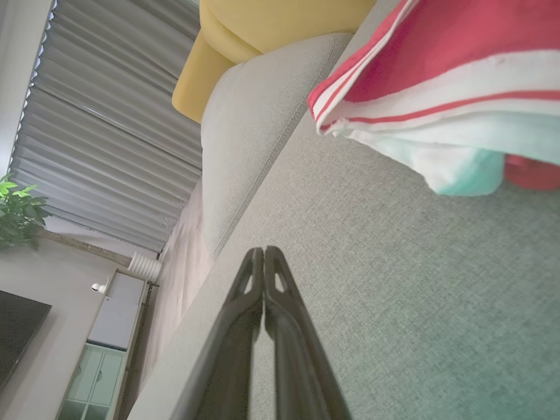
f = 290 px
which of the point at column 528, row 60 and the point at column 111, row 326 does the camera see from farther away I'd go with the point at column 111, row 326.
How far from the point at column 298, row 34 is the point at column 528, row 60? Somewhere around 0.82 metres.
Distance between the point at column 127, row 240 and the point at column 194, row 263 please Roughly 2.25 metres.
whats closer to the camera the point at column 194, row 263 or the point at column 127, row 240 The nearer one is the point at column 194, row 263.
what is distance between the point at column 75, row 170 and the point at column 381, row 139 Looks like 4.04 metres.
